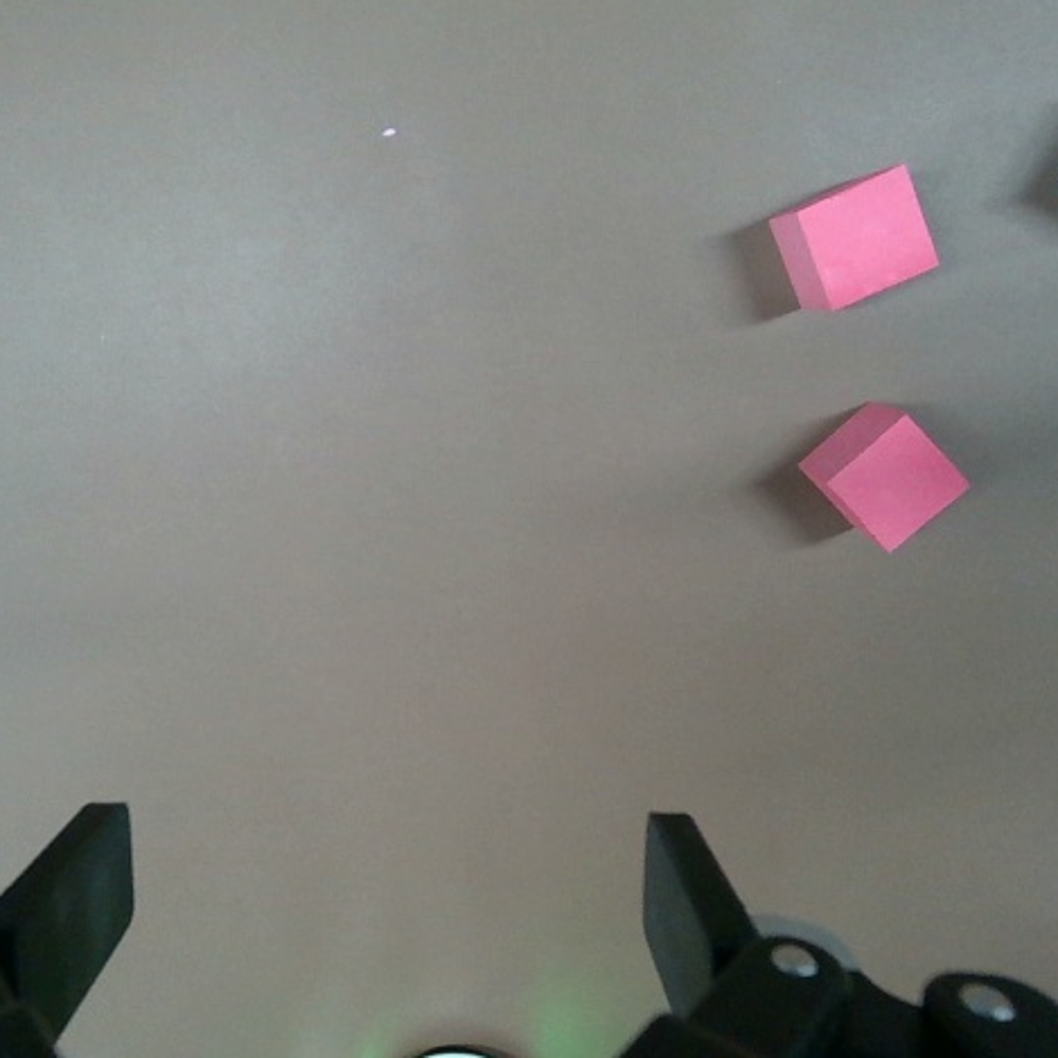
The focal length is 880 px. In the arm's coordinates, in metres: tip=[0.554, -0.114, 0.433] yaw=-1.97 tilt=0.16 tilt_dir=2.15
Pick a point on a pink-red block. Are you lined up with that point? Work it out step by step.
Pink-red block: pixel (892, 481)
Going straight down, the gripper lands at: (488, 474)
Gap right in the image: about 0.239 m
Gap up in the image: about 0.005 m
Image right, in the arm's axes = (cos(yaw), sin(yaw)) = (cos(-1.97), sin(-1.97)) = (-0.389, -0.921)
Image up, in the arm's axes = (-sin(yaw), cos(yaw)) = (0.921, -0.389)
Move = gap right * image right + gap up * image up = 0.239 * (-0.389, -0.921) + 0.005 * (0.921, -0.389) = (-0.088, -0.222) m
Goal = tip + move = (0.554, -0.114) + (-0.088, -0.222) = (0.466, -0.336) m
Distance to move = sqrt((-0.088)^2 + (-0.222)^2) = 0.239 m
Lined up (within 0.02 m)? 0.239 >= 0.02, so no
